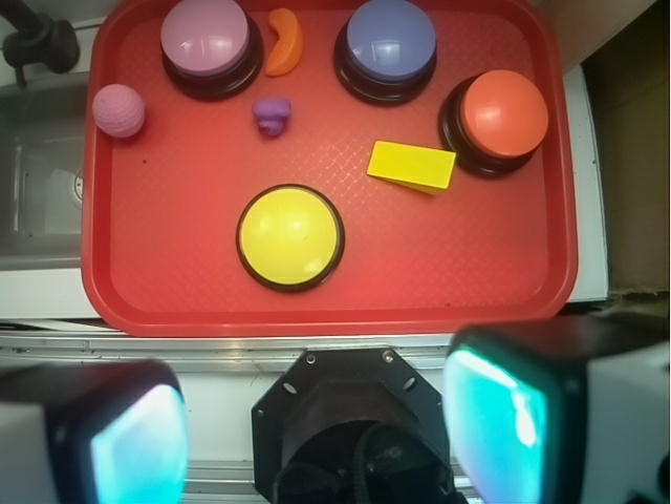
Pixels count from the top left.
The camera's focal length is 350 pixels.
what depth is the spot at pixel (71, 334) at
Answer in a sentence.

The depth at the spot at pixel (71, 334) is 27.7 centimetres.

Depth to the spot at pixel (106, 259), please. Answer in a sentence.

Relative to the camera, the spot at pixel (106, 259) sits at a depth of 27.8 centimetres.

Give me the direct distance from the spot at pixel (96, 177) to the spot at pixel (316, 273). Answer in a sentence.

The estimated distance from the spot at pixel (316, 273) to the spot at pixel (96, 177) is 19.4 centimetres.

